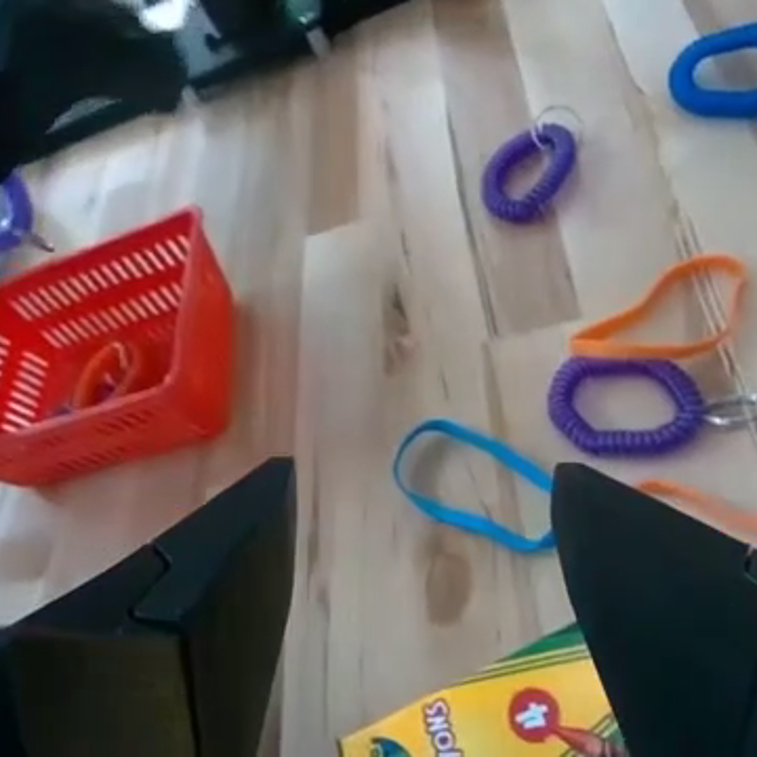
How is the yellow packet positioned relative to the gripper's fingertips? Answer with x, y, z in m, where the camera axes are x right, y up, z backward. (0.030, -0.082, -0.095)
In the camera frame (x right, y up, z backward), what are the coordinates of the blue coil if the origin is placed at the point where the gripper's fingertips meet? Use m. (0.166, 0.168, -0.210)
